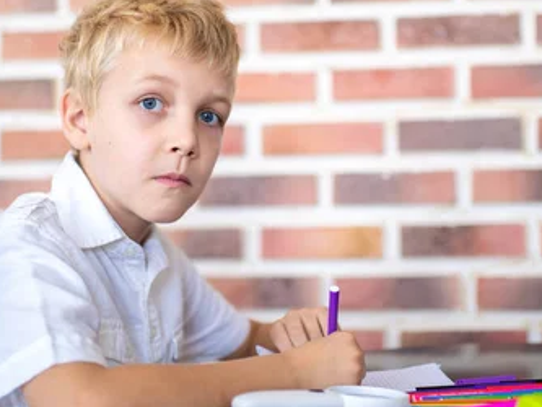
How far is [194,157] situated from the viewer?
1224mm

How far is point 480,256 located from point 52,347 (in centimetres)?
97

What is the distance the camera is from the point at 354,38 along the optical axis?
1745 mm

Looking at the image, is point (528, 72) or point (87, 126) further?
point (528, 72)

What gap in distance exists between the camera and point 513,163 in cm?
171

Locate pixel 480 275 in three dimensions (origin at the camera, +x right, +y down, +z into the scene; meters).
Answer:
(0.38, 0.13, 1.73)

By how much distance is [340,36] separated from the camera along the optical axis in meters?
1.75

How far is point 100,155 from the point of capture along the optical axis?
1.27 m

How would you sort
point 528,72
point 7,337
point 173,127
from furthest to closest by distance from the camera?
1. point 528,72
2. point 173,127
3. point 7,337

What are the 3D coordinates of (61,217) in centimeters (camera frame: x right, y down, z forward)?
(-26, 2, 123)

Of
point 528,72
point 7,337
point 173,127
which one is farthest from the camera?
point 528,72

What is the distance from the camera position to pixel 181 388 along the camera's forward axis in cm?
96

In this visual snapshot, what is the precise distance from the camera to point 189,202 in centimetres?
127

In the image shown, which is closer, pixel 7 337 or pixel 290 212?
pixel 7 337

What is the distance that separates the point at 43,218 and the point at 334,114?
720 mm

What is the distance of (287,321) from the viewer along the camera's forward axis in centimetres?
140

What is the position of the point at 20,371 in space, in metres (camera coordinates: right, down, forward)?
(-0.24, 0.16, 0.96)

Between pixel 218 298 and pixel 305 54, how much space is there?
484 mm

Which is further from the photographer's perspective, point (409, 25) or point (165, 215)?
point (409, 25)

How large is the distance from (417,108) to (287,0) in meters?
0.31

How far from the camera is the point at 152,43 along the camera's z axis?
1.22m

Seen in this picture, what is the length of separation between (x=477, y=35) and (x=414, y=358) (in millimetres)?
633

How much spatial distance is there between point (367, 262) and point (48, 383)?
895 millimetres
